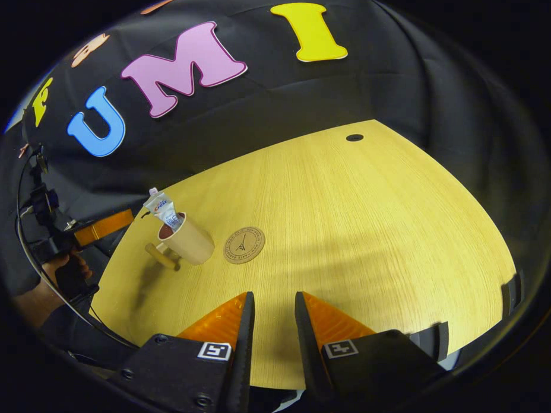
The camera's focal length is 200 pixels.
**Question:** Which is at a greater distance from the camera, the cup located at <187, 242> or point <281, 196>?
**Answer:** Point <281, 196>

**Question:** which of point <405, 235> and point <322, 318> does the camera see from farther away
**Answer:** Point <405, 235>

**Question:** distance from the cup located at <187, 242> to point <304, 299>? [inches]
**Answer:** 10.7 inches

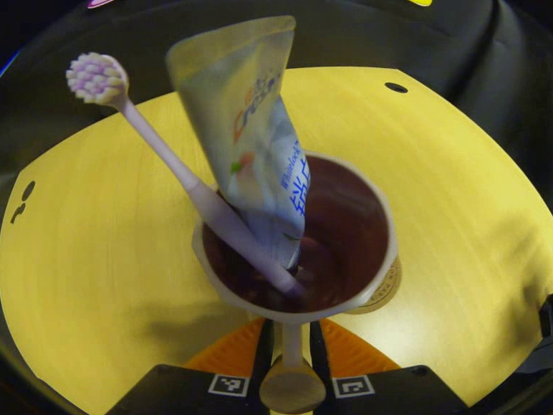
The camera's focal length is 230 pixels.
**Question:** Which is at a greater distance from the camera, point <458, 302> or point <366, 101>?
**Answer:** Point <366, 101>

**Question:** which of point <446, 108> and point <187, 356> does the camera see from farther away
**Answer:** Point <446, 108>

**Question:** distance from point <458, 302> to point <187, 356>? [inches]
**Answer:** 10.7 inches

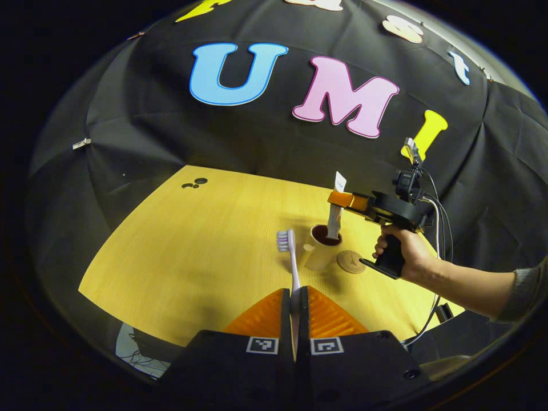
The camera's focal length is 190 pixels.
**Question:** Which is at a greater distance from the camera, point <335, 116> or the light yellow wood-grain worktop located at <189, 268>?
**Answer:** Point <335, 116>

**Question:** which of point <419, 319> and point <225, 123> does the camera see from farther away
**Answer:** Point <225, 123>

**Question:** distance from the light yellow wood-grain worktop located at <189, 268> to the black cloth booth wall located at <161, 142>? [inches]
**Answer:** 23.0 inches

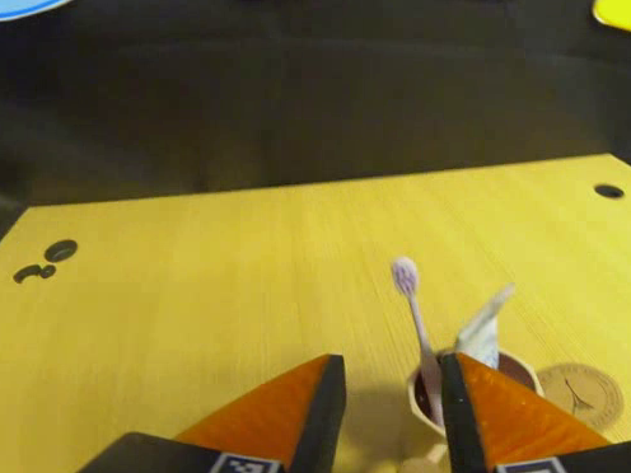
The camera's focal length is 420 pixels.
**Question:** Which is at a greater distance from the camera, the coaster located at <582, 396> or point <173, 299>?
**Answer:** Point <173, 299>

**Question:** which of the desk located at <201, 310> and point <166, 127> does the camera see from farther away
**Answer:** Point <166, 127>

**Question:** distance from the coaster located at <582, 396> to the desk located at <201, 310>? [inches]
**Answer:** 14.2 inches

